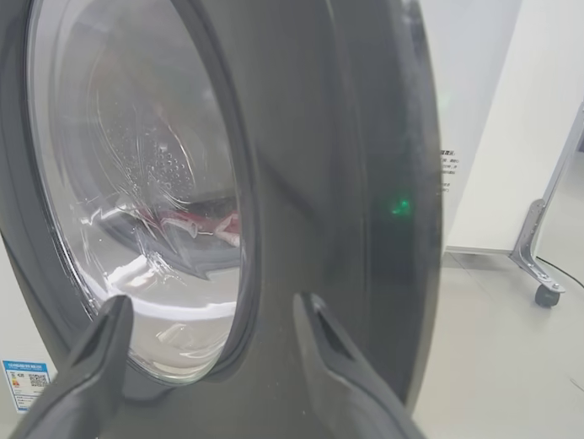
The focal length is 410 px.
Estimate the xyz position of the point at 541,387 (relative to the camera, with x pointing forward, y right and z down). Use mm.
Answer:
(811, 453, 310)

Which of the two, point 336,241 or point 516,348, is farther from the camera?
point 516,348

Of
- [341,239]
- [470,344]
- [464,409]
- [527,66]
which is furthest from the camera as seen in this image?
[527,66]

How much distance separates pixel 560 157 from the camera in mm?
1180

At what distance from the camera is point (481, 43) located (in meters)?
0.393

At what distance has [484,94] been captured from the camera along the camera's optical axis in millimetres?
413

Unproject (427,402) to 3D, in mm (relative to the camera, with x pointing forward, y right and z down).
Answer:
(716, 227, 308)

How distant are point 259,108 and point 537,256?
1.437 m

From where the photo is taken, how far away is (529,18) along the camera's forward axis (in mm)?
1027

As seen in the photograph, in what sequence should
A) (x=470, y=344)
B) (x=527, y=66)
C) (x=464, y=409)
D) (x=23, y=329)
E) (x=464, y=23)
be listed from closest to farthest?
1. (x=464, y=23)
2. (x=23, y=329)
3. (x=464, y=409)
4. (x=470, y=344)
5. (x=527, y=66)

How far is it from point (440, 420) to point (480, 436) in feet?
0.200

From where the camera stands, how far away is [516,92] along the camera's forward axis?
3.588ft

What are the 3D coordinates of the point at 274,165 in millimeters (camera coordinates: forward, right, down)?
(128, -5, -16)

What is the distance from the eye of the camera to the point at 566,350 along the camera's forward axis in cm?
93.6

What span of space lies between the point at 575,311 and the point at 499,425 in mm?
542

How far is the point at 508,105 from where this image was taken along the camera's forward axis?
1.103m

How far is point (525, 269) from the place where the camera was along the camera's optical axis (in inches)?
46.95

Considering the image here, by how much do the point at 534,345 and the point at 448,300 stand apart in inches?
7.29

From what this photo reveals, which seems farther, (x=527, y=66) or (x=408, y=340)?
(x=527, y=66)

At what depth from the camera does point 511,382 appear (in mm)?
809

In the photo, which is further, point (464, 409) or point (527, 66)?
point (527, 66)

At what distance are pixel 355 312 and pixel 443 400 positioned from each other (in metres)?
0.707

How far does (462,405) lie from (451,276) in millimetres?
469
